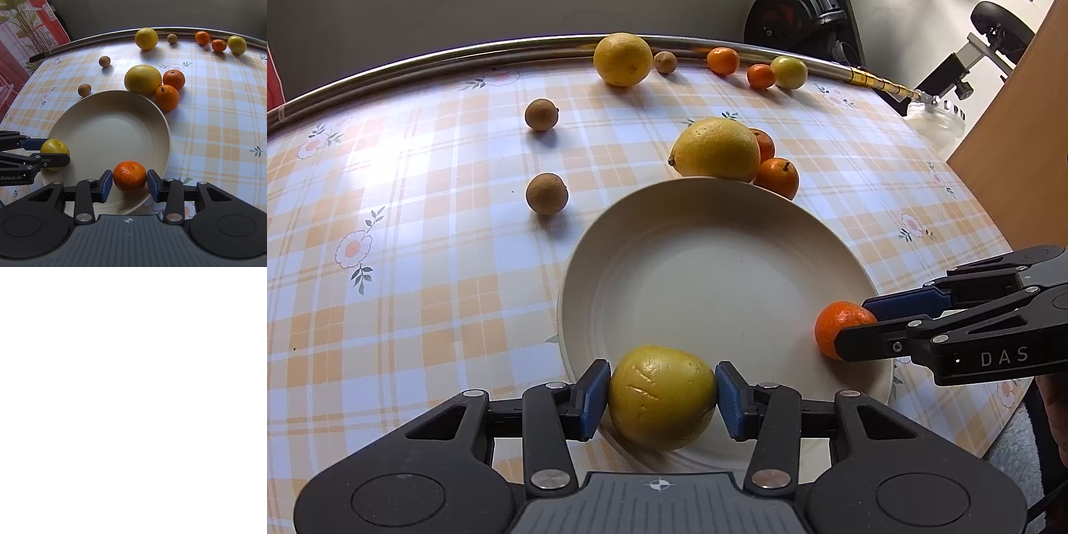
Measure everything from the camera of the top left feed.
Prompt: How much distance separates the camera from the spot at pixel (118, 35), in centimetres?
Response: Depth: 38.5 centimetres.

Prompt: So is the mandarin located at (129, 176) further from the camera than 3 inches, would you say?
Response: Yes

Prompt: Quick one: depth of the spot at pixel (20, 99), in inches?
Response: It's roughly 15.5 inches from the lens.

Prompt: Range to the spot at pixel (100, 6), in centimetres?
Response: I'd say 105.7 centimetres.

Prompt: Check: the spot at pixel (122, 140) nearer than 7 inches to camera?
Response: No

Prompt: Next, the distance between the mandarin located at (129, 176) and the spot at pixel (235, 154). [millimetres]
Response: Around 144 millimetres, point to point.

